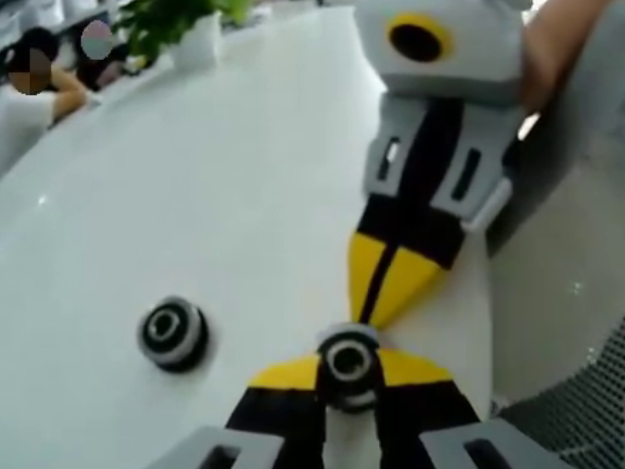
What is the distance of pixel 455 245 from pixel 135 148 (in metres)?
0.418

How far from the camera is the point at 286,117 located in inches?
13.15

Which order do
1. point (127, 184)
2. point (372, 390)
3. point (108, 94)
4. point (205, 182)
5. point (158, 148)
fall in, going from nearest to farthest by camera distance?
point (372, 390)
point (205, 182)
point (127, 184)
point (158, 148)
point (108, 94)

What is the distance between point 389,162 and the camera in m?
0.148

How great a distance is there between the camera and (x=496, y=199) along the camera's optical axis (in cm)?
11.4

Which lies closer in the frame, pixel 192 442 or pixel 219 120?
pixel 192 442

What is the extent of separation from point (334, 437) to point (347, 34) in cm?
81.7

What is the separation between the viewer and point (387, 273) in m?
0.139

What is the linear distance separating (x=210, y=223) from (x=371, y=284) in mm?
140

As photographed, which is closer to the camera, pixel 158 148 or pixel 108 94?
pixel 158 148

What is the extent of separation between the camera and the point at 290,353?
0.149m

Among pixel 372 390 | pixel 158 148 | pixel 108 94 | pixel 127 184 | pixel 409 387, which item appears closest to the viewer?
pixel 409 387

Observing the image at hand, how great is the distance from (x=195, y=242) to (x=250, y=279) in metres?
0.062

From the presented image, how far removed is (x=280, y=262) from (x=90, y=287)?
6.66 inches

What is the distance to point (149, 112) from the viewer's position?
46.8 cm

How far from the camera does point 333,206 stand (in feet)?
0.716

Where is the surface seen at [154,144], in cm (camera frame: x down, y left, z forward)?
(-11.8, 21.8, 35.8)

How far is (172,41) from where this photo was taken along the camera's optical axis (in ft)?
1.796

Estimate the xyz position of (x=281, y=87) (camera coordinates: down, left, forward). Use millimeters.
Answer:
(-219, 50, 414)

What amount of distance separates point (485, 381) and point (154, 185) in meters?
0.324

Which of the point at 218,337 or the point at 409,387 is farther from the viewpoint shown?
the point at 218,337

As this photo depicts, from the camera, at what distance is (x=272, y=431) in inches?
2.73

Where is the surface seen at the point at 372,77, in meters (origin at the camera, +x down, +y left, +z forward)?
(-0.230, -0.085, 0.394)
